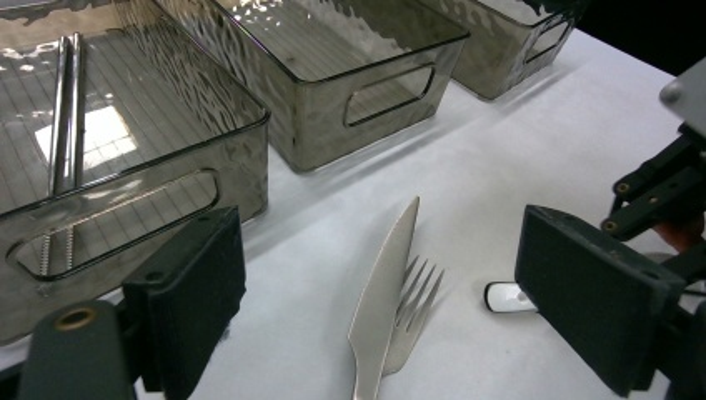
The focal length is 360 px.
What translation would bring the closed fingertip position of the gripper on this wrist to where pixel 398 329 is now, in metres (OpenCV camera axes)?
(0.016, 0.063, 0.085)

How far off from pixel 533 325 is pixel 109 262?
230 millimetres

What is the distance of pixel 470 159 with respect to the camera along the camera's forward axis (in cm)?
29.6

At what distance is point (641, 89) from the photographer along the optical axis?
1.383 feet

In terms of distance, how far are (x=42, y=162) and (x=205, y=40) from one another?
0.143 meters

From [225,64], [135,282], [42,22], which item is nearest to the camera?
[135,282]

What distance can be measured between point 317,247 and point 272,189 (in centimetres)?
5.5

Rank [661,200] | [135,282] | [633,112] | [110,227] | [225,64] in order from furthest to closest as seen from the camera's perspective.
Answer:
1. [633,112]
2. [225,64]
3. [110,227]
4. [661,200]
5. [135,282]

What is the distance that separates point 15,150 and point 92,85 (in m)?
0.077

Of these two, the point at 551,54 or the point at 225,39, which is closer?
the point at 225,39

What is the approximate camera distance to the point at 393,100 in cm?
32.3

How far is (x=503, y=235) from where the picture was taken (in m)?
0.252

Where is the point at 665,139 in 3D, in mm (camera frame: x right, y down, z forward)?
(313, -62, 360)

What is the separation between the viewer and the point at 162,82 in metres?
0.296

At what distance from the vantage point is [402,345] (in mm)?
193

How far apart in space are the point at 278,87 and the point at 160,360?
0.606 ft

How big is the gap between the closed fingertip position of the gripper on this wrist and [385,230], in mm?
127

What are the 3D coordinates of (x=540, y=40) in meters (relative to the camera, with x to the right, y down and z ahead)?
(0.175, -0.149, 0.334)

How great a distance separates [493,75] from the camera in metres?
0.335

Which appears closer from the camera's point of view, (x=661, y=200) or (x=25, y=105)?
(x=661, y=200)

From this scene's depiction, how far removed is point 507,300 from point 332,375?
111mm

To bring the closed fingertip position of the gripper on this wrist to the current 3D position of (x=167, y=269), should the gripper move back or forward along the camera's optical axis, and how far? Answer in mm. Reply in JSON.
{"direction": "back", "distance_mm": 47}

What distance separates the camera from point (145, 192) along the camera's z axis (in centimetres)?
15.6

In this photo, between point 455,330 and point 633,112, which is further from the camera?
point 633,112

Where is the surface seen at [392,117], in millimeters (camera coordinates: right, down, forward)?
(30, -64, 278)

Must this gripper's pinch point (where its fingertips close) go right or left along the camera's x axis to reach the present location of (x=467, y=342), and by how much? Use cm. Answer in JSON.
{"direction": "right", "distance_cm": 5.4}

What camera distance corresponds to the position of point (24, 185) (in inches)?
8.59
